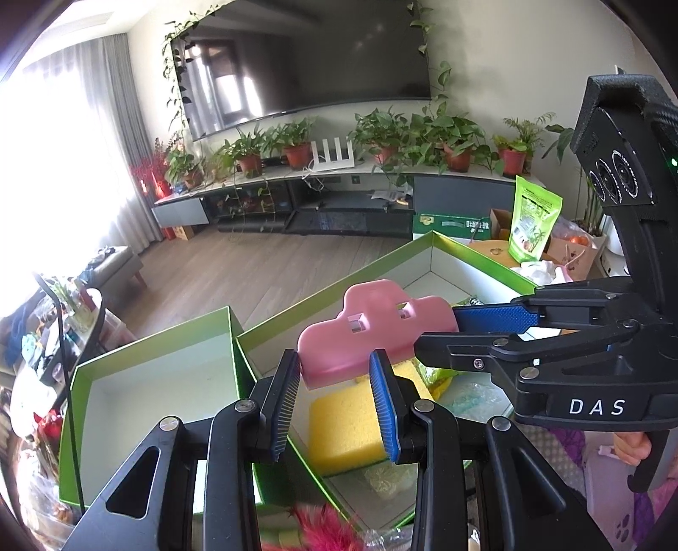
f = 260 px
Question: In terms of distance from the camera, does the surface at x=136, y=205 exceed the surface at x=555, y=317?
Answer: Yes.

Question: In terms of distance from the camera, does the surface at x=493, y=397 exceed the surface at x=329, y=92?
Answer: No.

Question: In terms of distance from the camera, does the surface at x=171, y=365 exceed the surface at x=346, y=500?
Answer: Yes.

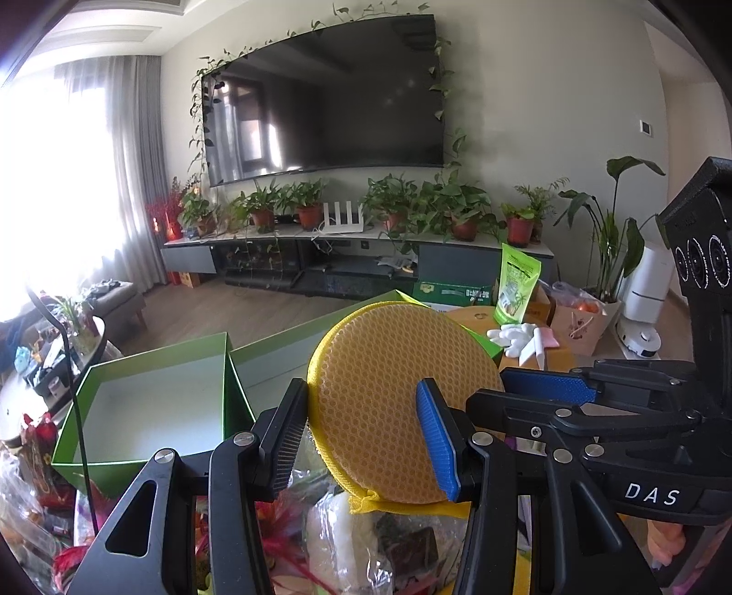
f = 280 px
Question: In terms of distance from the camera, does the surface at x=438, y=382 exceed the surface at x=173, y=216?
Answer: No.

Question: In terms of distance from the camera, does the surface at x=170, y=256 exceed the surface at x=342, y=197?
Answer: Yes.

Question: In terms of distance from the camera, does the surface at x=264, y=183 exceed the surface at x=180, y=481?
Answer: Yes.

